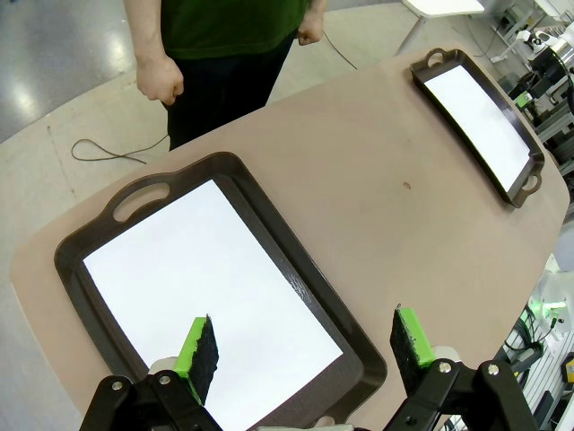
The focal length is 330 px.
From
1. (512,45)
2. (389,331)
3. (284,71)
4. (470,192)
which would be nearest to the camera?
(389,331)

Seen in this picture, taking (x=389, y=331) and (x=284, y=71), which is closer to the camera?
(x=389, y=331)

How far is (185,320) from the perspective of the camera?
37.2 cm

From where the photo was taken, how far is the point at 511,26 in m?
2.670

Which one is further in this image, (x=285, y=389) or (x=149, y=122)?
(x=149, y=122)

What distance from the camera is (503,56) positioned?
2.407m

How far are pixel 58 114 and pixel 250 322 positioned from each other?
5.119ft

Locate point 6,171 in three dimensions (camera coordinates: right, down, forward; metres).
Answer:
(-1.347, -0.232, 1.133)

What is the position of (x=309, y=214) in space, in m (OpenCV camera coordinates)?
(0.033, -0.009, 0.467)

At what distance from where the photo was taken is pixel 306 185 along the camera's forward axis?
1.579 ft

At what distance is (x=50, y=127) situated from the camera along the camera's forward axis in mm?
1258

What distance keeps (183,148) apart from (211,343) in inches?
14.46

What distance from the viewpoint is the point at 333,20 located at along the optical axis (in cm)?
198.1

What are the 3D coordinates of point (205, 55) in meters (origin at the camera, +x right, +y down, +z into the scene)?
(-0.154, -0.314, 0.552)

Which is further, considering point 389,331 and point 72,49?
point 72,49

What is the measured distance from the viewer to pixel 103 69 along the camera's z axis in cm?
142.0

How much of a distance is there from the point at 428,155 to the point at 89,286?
1.959 feet

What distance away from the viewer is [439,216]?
0.531m

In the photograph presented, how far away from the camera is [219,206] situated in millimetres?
429

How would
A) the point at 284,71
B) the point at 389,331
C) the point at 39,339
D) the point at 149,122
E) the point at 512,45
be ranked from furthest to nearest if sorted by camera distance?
1. the point at 512,45
2. the point at 284,71
3. the point at 149,122
4. the point at 389,331
5. the point at 39,339

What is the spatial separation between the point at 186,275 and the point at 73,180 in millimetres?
1189

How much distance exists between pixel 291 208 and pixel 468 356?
39.3 centimetres

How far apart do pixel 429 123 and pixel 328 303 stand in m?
0.427
